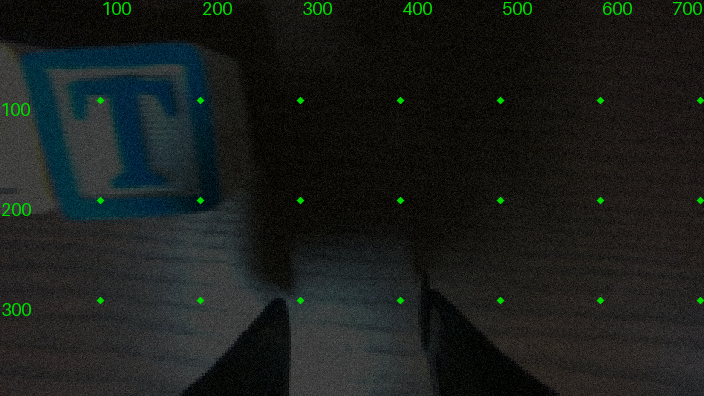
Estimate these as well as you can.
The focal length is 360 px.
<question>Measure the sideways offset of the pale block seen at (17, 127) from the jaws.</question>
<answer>Should be 57 mm left.</answer>
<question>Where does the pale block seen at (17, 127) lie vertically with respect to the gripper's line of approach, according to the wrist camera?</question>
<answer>Go 56 mm up.</answer>
